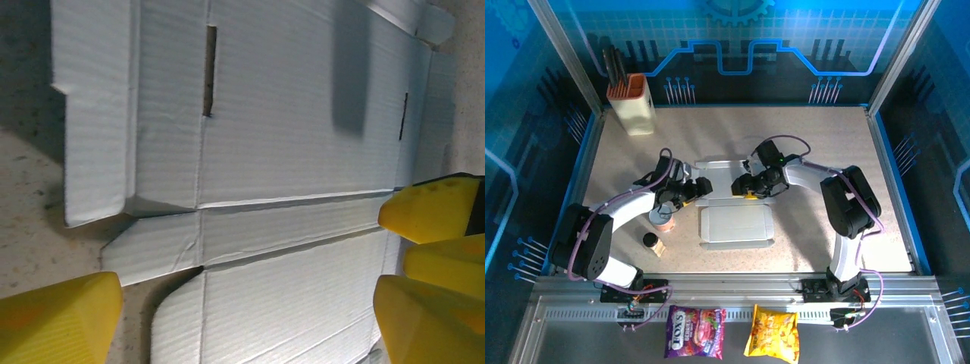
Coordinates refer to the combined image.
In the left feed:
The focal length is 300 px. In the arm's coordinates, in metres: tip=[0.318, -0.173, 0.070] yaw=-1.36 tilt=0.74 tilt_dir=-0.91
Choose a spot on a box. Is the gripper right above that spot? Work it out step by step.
Box: pixel (288, 114)
Going straight down, the gripper lands at: (167, 237)
Error right in the picture ~ 0.077 m
Error up in the picture ~ 0.059 m
Picture right, in the arm's axes = (cos(yaw), sin(yaw)) = (cos(-1.36), sin(-1.36)) = (0.209, -0.978)
Picture up, in the arm's axes = (-sin(yaw), cos(yaw)) = (0.978, 0.209)
Move = error right * picture right + error up * picture up = 0.077 * (0.209, -0.978) + 0.059 * (0.978, 0.209) = (0.074, -0.063) m
Target = tip + move = (0.318, -0.173) + (0.074, -0.063) = (0.392, -0.236) m
Distance to move = sqrt(0.074**2 + (-0.063)**2) = 0.097 m
Lined up (within 0.02 m)? 0.097 >= 0.02, so no
